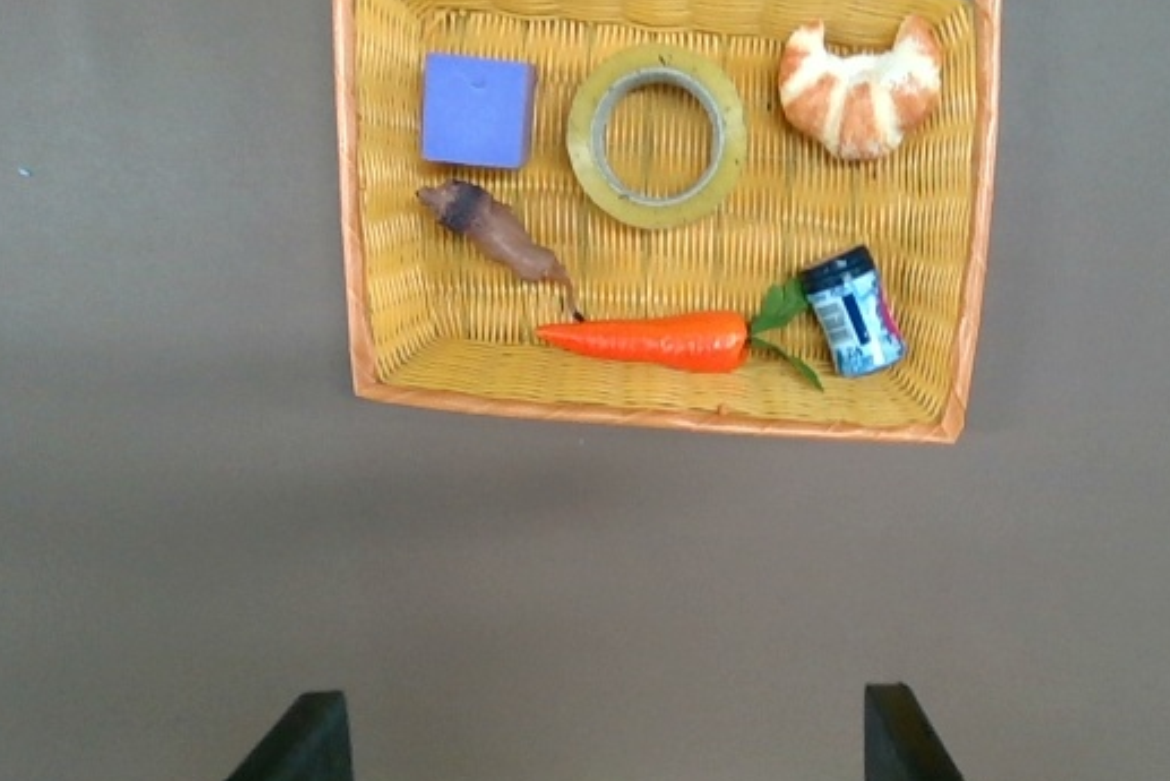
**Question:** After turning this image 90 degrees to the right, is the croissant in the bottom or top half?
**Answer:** bottom

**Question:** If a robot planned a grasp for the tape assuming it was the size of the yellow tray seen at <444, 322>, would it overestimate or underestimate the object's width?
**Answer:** overestimate

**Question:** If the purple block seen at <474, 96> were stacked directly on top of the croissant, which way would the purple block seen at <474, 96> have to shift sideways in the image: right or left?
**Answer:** right

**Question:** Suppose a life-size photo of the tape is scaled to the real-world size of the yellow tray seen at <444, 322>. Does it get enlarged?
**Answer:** yes

